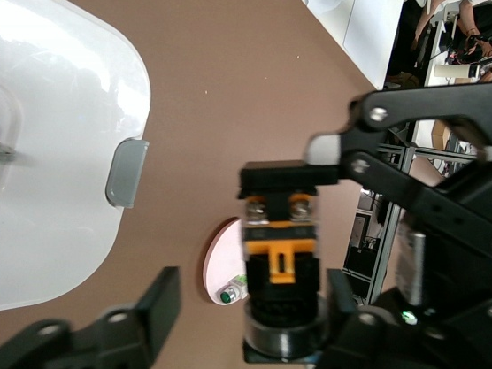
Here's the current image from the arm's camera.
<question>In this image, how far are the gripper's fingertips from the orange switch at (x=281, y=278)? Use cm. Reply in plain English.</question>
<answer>Straight-line range from the fingertips to the orange switch at (x=281, y=278): 3.1 cm.</answer>
